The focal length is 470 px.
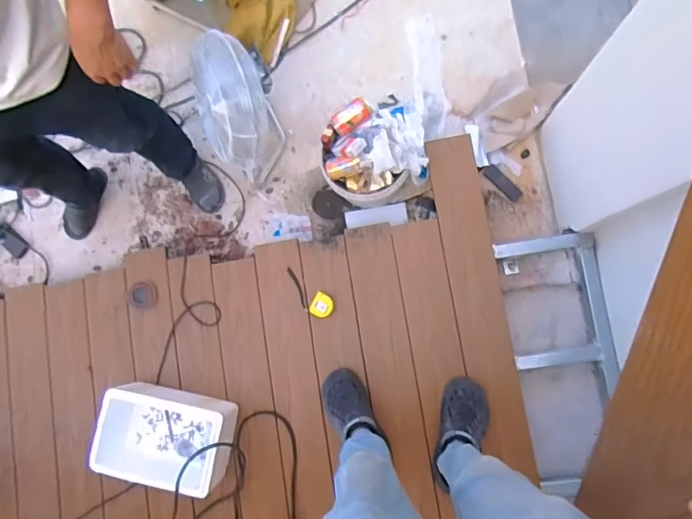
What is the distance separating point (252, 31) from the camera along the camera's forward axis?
1.559 m

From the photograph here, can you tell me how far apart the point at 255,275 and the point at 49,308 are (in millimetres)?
674

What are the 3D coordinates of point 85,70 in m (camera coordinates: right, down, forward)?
(-0.448, -0.325, 0.807)

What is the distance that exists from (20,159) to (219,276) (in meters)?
0.584

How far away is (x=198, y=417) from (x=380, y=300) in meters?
0.639

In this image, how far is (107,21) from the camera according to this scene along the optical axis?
2.461ft

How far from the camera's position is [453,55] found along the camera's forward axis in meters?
1.518

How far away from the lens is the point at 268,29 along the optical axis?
154.8 cm

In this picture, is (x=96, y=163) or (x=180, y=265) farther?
(x=96, y=163)

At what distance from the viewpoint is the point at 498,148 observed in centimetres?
148.5

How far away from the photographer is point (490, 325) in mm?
1343

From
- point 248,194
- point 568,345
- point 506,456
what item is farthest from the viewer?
point 248,194

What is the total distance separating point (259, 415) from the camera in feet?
4.523

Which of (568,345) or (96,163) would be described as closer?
(568,345)

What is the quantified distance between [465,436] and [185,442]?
0.792 meters

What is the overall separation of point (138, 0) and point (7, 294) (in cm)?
109.6

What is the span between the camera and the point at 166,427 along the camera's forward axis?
1.401 meters

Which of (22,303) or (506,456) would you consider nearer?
(506,456)

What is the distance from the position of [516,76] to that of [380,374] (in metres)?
1.023

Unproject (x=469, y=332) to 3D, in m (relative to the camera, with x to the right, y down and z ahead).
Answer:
(0.353, 0.210, 1.350)

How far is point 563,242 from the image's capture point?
4.280 feet

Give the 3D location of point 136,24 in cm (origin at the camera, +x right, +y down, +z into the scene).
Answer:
(-74.2, -83.2, 166.7)

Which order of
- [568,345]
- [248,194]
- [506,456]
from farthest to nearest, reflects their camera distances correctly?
[248,194] > [568,345] > [506,456]
